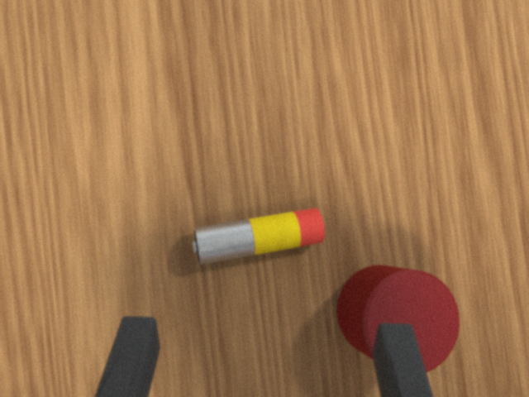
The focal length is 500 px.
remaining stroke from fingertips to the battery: 1.9 in.
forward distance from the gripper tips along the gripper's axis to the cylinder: 1.1 in.
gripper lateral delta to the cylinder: 1.9 in right.
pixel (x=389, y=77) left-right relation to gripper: Right.
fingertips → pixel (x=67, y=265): 3.4 in.
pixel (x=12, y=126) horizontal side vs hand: Left.
